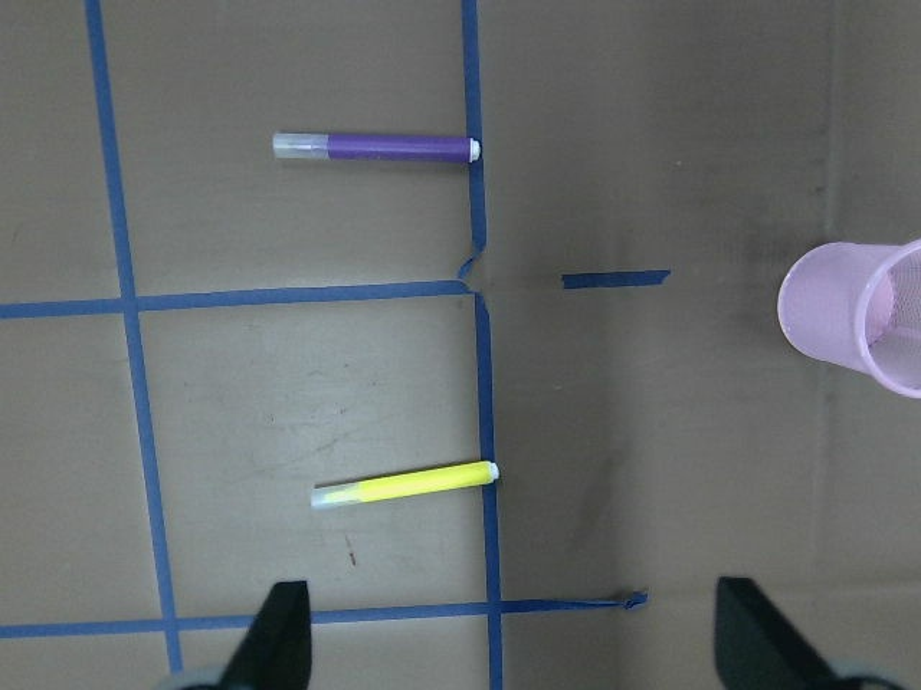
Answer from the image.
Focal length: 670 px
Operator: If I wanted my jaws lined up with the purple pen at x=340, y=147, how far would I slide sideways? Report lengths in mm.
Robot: 93 millimeters left.
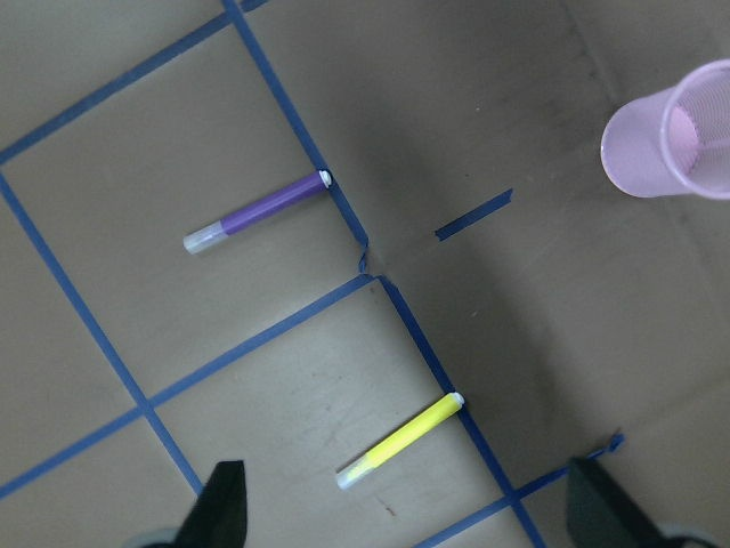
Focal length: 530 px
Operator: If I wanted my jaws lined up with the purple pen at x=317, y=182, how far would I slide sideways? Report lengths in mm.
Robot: 54 millimeters left.
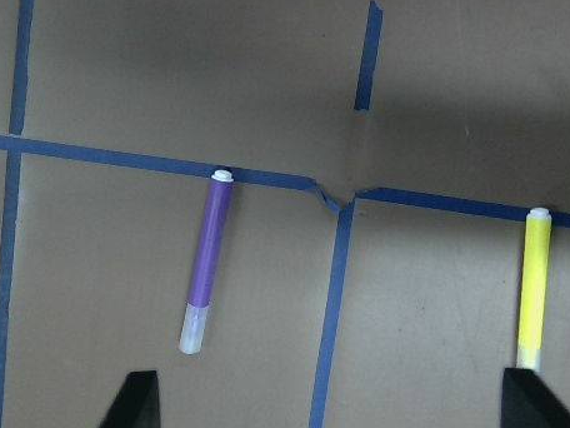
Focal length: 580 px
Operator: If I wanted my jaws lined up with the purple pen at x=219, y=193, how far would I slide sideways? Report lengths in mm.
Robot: 60 millimeters left.
